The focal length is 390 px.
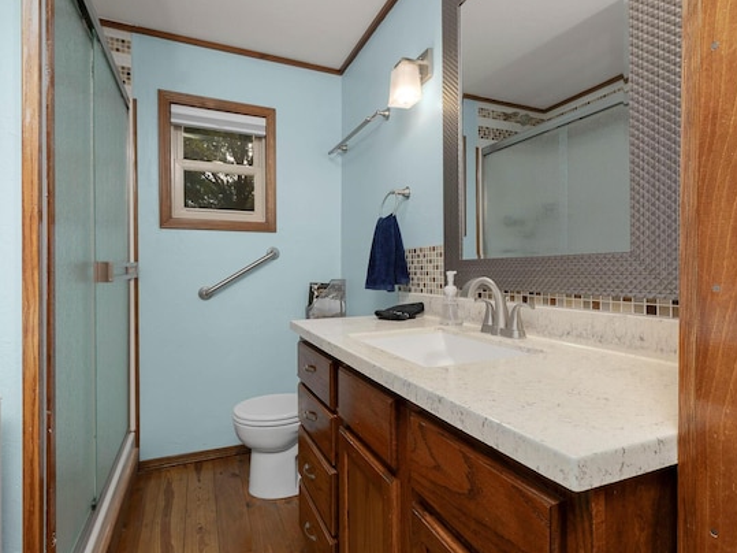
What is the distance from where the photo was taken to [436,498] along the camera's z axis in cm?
65

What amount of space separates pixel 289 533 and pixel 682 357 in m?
1.57

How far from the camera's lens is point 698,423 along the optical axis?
430 millimetres

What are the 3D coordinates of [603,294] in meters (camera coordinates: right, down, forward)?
(0.55, 0.04, 0.93)

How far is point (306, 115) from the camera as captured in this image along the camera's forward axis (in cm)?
234

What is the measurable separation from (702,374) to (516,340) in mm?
640

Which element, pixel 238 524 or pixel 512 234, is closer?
pixel 512 234

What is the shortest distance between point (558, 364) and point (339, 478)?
2.14ft

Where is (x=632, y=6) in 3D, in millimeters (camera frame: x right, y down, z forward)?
(565, -579, 854)

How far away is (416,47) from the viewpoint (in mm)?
1638

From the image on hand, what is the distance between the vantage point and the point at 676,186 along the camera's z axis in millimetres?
763

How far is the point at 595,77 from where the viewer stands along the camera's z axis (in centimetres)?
95

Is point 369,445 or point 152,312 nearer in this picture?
point 369,445

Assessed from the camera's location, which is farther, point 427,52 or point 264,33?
point 264,33

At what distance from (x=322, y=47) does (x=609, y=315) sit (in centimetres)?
202

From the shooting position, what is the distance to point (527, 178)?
117 centimetres

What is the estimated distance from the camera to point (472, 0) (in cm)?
132

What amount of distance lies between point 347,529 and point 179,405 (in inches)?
55.3

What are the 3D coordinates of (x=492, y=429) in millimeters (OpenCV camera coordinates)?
(156, 191, 497)

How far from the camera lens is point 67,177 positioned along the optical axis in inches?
41.5

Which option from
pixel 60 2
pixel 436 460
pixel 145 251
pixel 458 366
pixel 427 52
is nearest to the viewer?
pixel 436 460

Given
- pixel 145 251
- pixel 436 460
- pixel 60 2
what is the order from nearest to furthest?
pixel 436 460 < pixel 60 2 < pixel 145 251

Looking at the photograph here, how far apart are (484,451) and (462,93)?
120cm
